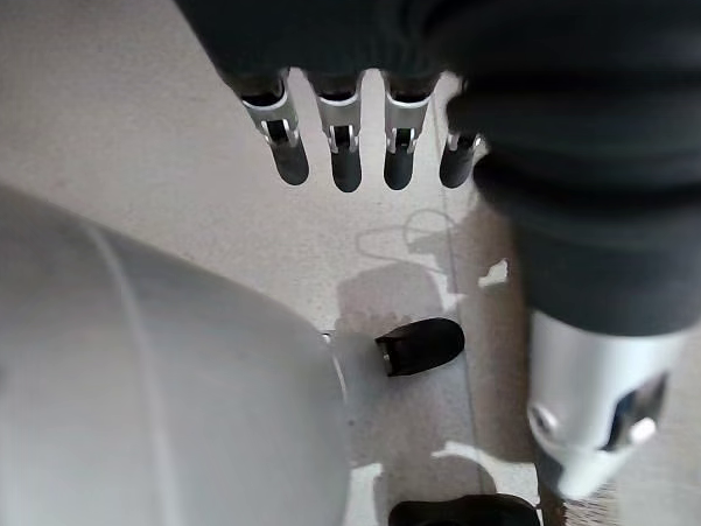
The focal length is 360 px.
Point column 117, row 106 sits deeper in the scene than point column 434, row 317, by 15 centimetres.
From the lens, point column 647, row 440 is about 23 centimetres away.
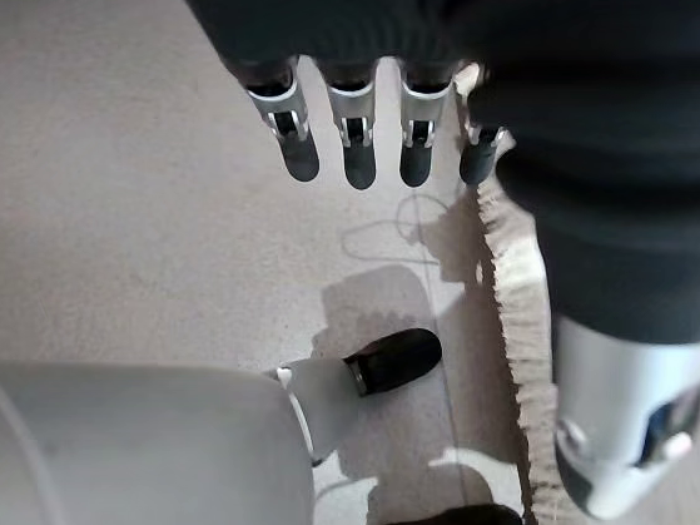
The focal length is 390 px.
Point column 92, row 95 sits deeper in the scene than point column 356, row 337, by 12 centimetres.
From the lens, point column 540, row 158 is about 7 centimetres away.
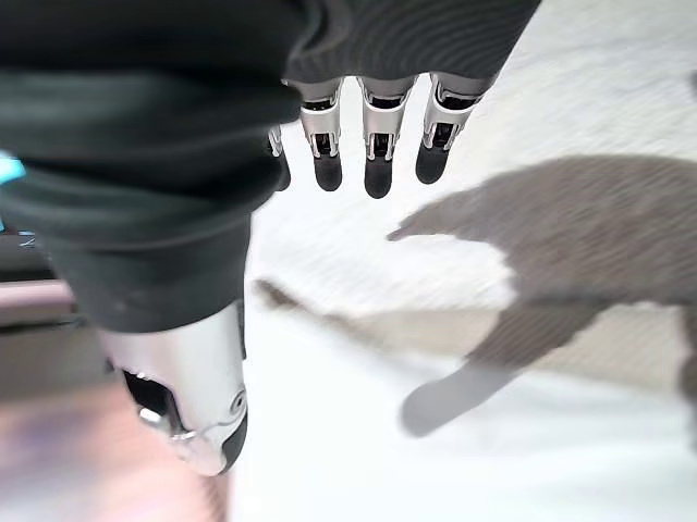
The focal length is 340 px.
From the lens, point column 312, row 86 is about 13 centimetres away.
